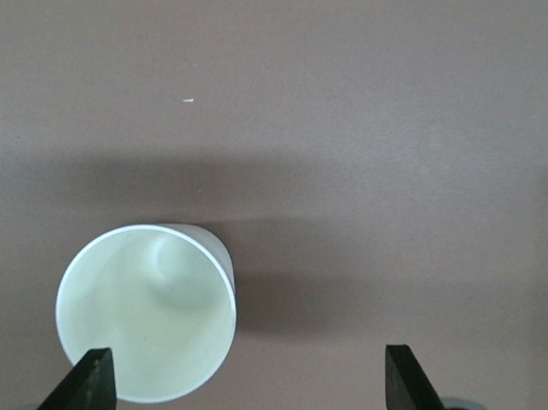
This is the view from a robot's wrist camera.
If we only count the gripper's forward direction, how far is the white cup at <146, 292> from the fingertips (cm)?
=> 10.3 cm along the approach axis.
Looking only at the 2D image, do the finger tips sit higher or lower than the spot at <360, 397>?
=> The finger tips are higher in the 2D image.
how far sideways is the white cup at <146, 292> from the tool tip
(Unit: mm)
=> For the white cup at <146, 292>: 66 mm to the left.
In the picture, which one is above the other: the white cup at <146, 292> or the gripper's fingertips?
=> In the picture, the white cup at <146, 292> is above the gripper's fingertips.
